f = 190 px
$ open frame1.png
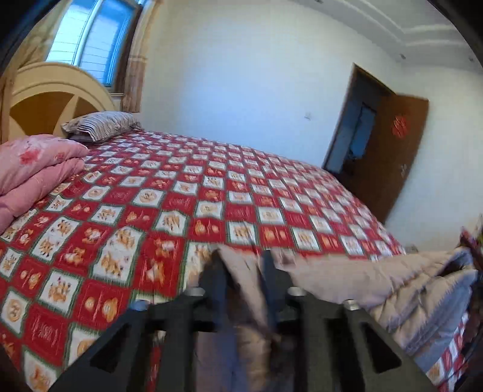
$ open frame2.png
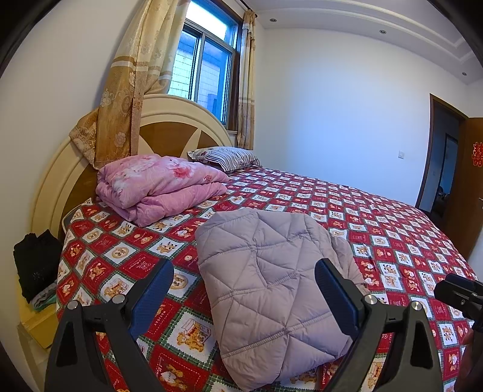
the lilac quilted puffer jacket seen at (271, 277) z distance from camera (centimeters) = 27
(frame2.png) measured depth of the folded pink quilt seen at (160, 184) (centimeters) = 59
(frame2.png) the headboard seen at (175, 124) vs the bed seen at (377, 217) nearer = bed
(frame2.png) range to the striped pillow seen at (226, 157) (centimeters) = 126
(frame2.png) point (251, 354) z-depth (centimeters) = 18
